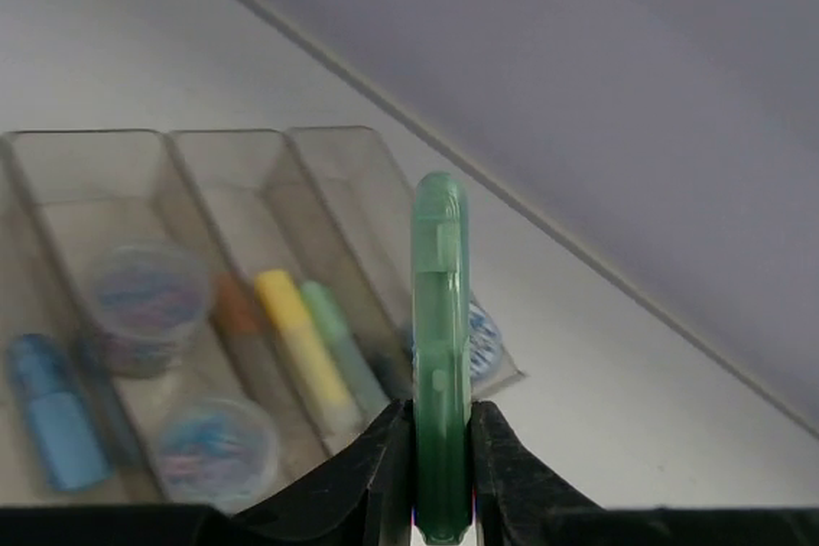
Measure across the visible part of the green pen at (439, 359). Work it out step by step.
Actual span ≈ 1.2 cm
Edge pixels: (413, 360), (468, 359)
Span in pixels = √((468 − 413)² + (360 − 359)²) = 55 px
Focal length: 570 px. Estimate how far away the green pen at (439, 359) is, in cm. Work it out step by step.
Distance = focal length × actual span ÷ span in pixels = 570 × 1.2 ÷ 55 = 12.4 cm
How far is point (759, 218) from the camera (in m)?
0.574
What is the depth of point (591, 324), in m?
0.572
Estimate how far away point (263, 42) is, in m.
0.489
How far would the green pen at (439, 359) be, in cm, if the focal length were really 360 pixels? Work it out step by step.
Distance = focal length × actual span ÷ span in pixels = 360 × 1.2 ÷ 55 = 7.9 cm
